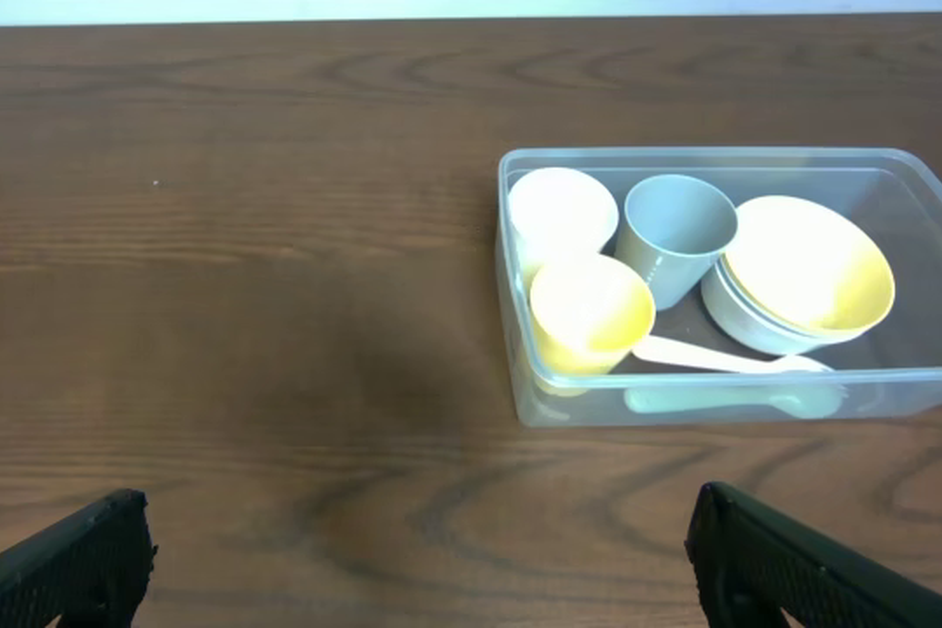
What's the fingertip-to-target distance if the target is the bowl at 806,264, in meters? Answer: 0.449 m
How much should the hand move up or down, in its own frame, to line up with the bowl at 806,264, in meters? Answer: down by 0.079 m
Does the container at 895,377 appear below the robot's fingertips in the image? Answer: no
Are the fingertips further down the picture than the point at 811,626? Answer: no
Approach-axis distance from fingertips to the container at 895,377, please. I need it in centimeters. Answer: 21.9 cm
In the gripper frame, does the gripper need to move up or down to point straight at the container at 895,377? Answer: down
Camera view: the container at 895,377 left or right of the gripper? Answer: right
